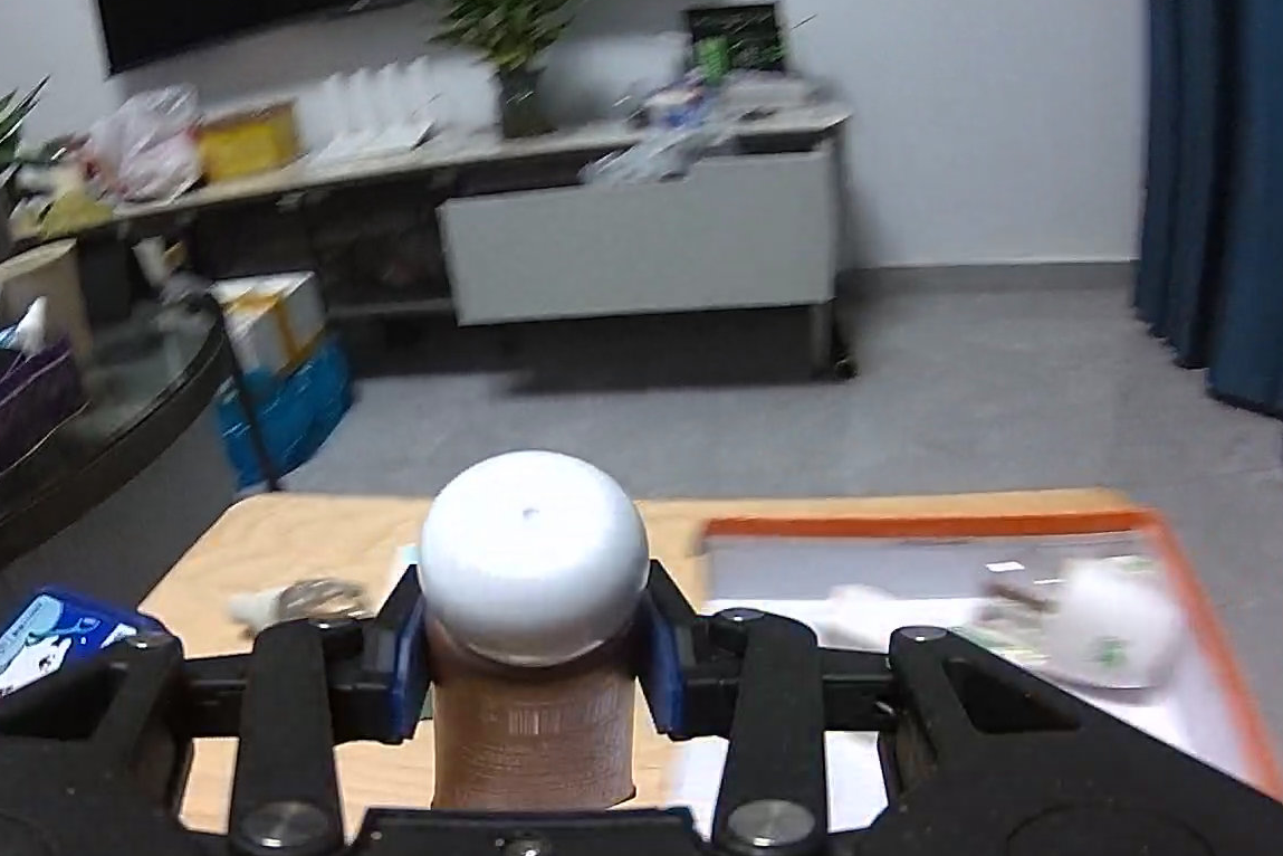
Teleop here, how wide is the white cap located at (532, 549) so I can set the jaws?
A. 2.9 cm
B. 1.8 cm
A.
